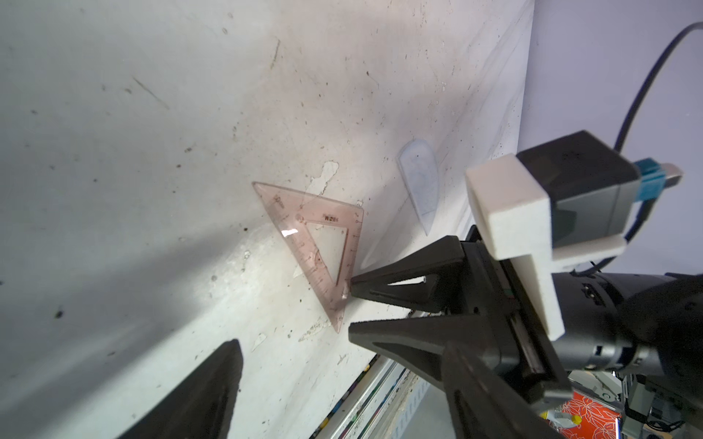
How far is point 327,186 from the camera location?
0.504ft

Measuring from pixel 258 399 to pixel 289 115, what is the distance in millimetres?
149

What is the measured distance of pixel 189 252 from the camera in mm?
102

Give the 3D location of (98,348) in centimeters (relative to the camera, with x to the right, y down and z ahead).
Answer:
(-8.7, 4.3, 8.6)

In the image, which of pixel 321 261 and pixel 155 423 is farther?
pixel 321 261

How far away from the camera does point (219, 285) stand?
0.114 metres

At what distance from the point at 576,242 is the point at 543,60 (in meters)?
0.618

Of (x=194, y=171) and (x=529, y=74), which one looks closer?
(x=194, y=171)

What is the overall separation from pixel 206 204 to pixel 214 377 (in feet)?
0.201

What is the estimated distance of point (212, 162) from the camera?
0.104 m

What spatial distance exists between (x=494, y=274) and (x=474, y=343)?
4.4 cm

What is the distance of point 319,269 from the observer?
0.160 metres

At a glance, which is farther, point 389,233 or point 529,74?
point 529,74

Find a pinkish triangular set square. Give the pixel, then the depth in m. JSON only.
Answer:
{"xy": [289, 212], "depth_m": 0.136}

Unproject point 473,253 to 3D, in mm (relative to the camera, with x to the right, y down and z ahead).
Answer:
(83, 22, 160)

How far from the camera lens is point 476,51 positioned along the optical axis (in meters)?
0.300

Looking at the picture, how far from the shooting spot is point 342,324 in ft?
0.614

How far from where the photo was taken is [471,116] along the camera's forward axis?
1.048 feet
